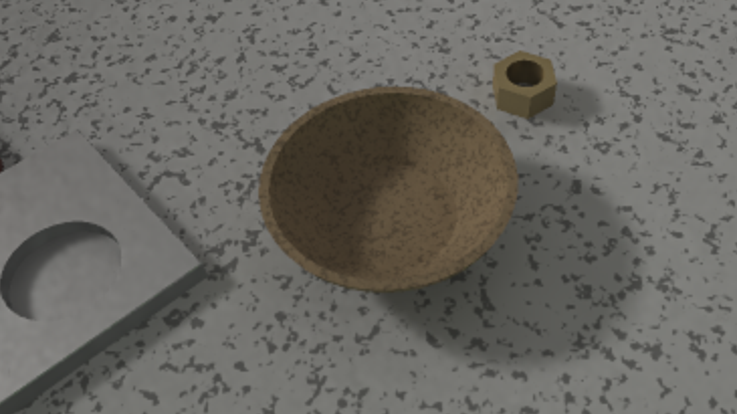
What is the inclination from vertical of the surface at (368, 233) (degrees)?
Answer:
90
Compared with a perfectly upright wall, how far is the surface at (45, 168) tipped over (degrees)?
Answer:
90
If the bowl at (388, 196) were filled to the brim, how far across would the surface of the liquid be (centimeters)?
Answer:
8.8
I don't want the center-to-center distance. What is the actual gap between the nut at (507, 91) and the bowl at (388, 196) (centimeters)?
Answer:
3.3
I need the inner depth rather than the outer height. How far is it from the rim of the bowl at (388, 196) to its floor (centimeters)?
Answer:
2.3
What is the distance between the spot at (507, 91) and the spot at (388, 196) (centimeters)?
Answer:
7.3
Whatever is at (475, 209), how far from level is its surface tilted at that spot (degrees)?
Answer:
44
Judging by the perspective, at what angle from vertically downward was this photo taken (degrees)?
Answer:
37
